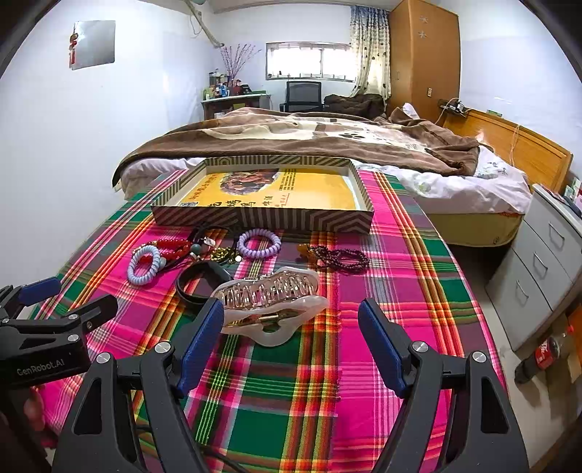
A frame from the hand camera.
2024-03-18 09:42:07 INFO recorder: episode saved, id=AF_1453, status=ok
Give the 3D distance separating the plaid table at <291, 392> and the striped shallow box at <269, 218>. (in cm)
About 20.7 cm
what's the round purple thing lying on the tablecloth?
it looks like a purple bracelet or hair tie.
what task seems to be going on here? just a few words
sorting bracelets and hair accessories, it seems
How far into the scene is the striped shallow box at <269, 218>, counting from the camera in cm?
About 28.6 cm
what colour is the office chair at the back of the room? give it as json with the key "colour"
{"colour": "black"}
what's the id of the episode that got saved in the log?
AF_1453
